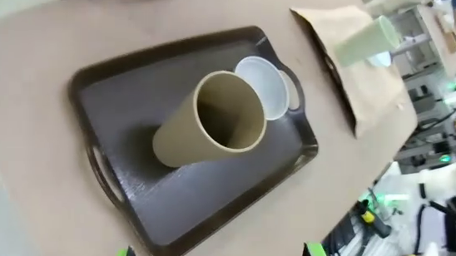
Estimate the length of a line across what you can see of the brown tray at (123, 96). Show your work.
Actual span ≈ 28.7 cm
Edges: (140, 51), (250, 203)
Apparent span = √((250 − 140)² + (203 − 51)²) = 188 px
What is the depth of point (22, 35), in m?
0.320
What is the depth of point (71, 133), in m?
0.349
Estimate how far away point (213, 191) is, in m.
0.458
